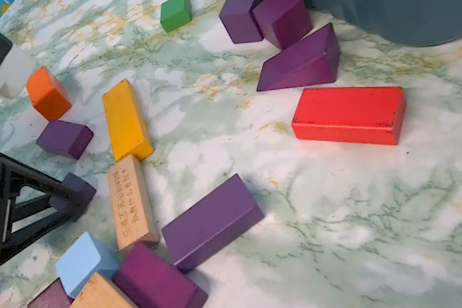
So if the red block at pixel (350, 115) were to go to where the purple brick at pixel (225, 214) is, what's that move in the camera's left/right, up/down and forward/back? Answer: left by 7.2 centimetres, down by 5.4 centimetres and forward by 0.6 centimetres
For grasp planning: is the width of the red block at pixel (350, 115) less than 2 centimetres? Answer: no
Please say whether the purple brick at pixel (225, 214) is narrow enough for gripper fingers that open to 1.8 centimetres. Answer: no
